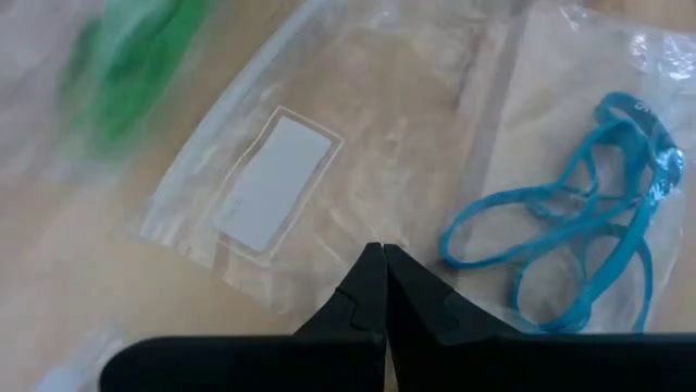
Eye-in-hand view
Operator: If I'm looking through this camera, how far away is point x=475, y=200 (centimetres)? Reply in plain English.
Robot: In this image, the depth of point x=475, y=200 is roughly 11.6 cm.
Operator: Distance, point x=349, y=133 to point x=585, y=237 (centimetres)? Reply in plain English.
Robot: distance from point x=349, y=133 to point x=585, y=237 is roughly 8.5 cm
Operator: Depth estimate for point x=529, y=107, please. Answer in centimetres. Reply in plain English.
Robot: The distance between the camera and point x=529, y=107 comes out to 13.1 cm.
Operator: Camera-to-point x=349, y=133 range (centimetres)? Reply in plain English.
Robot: Point x=349, y=133 lies at roughly 12.6 cm from the camera.
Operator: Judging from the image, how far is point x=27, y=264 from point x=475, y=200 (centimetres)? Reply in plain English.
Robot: Measured point to point, point x=27, y=264 and point x=475, y=200 are 14.4 cm apart.
